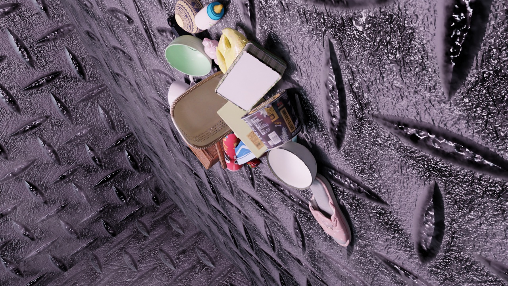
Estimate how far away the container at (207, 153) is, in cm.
153.6
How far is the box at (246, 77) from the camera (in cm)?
93.6
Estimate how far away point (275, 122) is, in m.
0.89
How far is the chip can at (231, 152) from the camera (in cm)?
138.1
